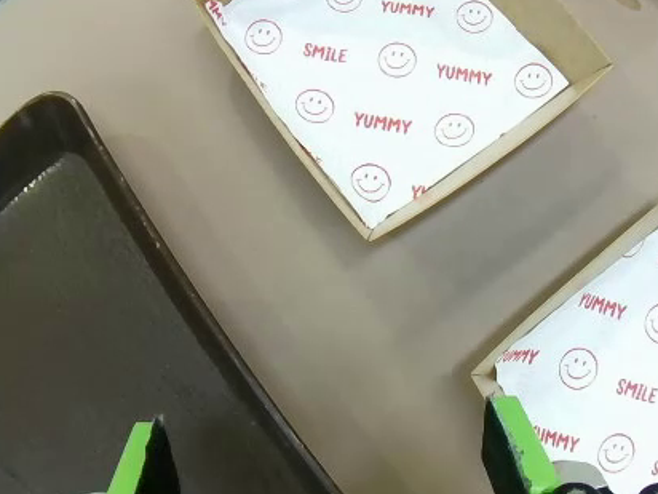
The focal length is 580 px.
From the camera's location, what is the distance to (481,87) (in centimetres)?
25.1

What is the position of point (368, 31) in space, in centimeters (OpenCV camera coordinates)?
(1.8, -10.2, 26.0)

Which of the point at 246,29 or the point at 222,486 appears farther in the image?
the point at 246,29

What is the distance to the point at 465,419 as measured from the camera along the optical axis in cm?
23.2

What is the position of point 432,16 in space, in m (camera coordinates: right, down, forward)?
(0.049, -0.110, 0.259)

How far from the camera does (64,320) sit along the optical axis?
0.840 feet

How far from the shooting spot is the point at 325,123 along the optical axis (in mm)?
256

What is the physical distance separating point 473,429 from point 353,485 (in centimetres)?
5.6

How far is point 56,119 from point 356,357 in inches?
7.16

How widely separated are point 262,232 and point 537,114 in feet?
0.443

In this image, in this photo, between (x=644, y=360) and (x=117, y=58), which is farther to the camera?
(x=117, y=58)

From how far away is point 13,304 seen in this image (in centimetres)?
26.1

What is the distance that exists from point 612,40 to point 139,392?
0.279 meters

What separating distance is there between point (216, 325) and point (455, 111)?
0.140 meters

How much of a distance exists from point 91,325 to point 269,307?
8.6 centimetres

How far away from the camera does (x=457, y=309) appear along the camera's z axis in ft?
0.783

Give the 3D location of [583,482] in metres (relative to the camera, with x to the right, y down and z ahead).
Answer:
(0.050, 0.047, 0.099)

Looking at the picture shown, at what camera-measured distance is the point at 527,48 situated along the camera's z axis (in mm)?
251

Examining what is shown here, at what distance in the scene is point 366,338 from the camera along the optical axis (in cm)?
24.1

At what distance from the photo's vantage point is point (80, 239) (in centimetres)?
26.1
